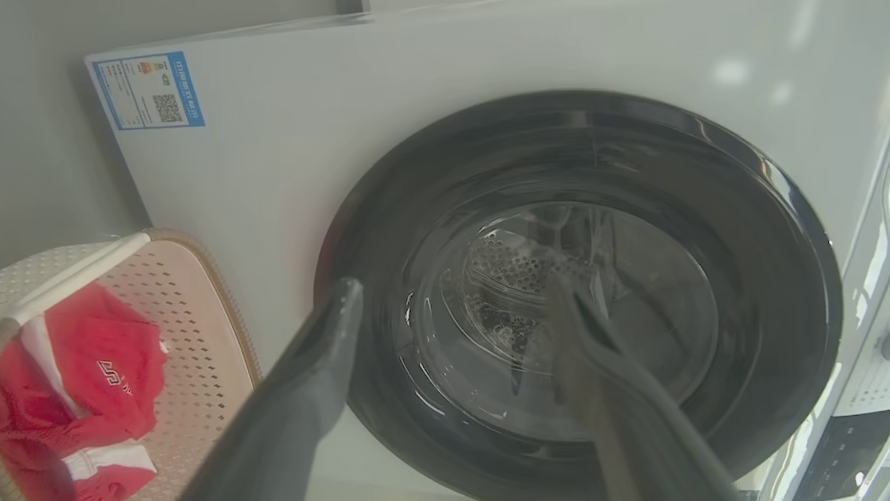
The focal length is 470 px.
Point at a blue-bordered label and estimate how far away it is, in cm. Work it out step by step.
Position in the image: (145, 83)
Edges: (143, 56), (152, 127)
Span in the image = sqrt((152 - 143)^2 + (127 - 56)^2) = 72 px
Actual span: about 6.7 cm
Depth = focal length * actual span / span in the image = 470 * 6.7 / 72 = 43.7 cm
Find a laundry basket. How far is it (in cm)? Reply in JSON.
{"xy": [154, 267], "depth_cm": 42.7}
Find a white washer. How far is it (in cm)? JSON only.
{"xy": [829, 69], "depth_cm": 32.4}
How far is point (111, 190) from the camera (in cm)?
49.9
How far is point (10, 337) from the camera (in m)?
0.270
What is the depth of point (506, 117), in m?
0.358
